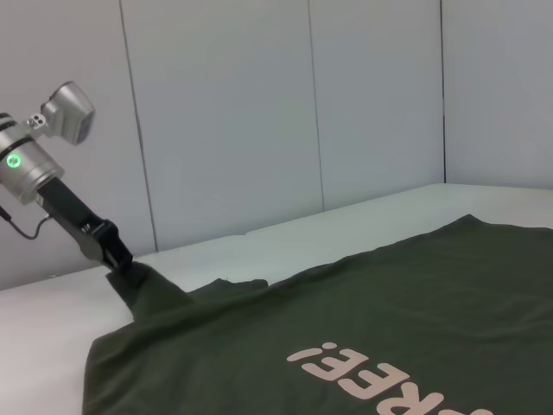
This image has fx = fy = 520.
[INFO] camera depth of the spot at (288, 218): 1065 millimetres.
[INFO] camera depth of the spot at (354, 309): 554 millimetres.
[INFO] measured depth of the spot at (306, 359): 452 millimetres.
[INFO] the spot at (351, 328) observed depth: 506 millimetres.
